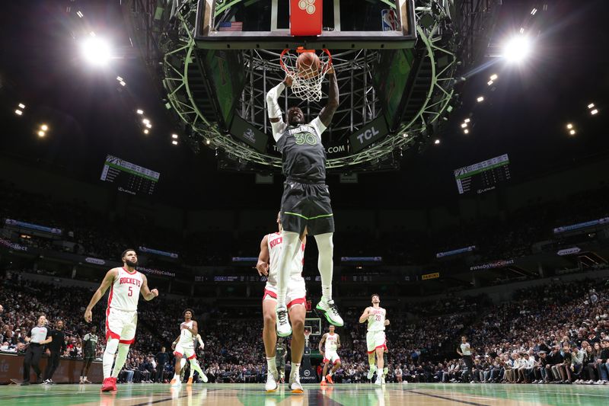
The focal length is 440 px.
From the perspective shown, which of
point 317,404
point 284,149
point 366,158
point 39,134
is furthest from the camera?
point 39,134

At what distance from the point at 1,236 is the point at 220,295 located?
1788cm

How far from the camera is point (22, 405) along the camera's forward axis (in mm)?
3082

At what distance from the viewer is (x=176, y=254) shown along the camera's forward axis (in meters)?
39.8

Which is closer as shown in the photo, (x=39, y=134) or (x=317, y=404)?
(x=317, y=404)

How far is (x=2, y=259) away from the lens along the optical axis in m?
29.7

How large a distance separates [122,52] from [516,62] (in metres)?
17.5

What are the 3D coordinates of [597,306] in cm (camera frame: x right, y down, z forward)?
(1407, 496, 2133)

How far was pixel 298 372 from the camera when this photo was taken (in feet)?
17.0

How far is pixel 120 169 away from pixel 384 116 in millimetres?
24653

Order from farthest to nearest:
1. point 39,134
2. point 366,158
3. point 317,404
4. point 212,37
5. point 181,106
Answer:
point 39,134 > point 366,158 > point 181,106 > point 212,37 > point 317,404

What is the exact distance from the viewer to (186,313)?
11.7 meters

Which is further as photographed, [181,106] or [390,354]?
[390,354]

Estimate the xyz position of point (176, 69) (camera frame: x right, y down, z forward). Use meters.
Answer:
(-4.23, -4.42, 14.75)

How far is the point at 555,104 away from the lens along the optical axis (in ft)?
91.8

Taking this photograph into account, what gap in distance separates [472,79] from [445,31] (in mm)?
10439

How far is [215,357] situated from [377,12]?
78.8 ft

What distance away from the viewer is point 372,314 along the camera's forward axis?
38.8 feet

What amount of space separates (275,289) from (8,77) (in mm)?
25249

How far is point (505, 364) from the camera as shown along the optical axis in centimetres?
1909

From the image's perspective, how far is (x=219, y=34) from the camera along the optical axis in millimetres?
7176

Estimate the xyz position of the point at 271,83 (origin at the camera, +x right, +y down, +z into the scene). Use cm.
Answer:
(-167, -602, 2239)

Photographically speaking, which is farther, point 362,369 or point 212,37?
point 362,369
